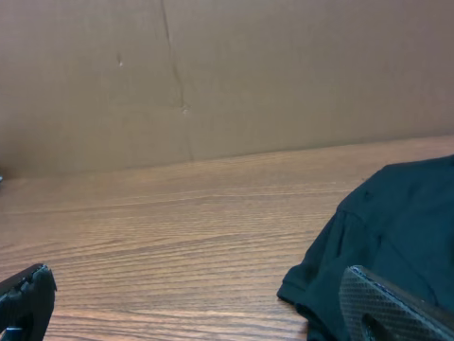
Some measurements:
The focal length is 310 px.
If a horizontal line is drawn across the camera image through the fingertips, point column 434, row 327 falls below it.
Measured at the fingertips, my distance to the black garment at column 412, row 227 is 32.3cm.
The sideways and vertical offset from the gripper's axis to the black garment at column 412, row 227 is 22.7cm right and 11.8cm down.
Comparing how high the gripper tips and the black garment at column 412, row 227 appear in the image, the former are lower.
